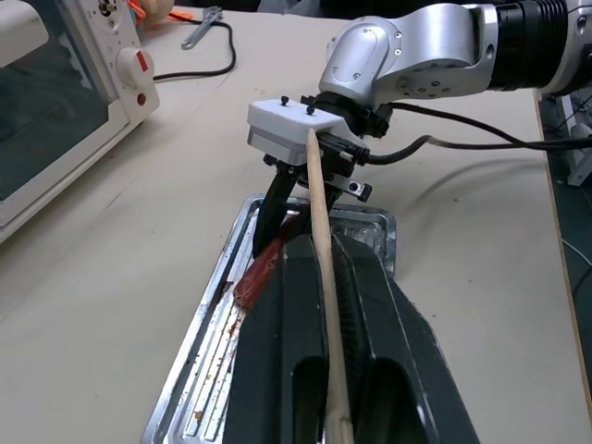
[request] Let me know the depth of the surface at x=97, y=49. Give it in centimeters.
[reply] Somewhere near 32.0 cm.
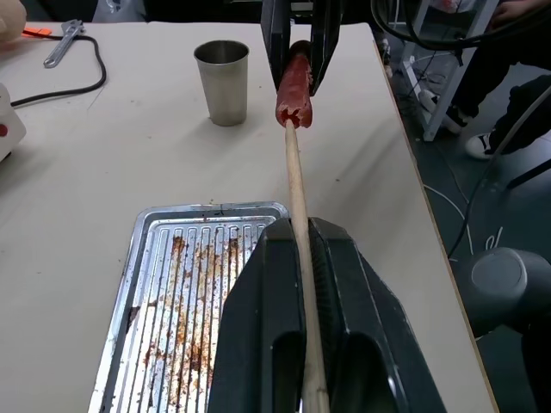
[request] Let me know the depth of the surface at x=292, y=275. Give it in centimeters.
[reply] Somewhere near 6.7 cm.
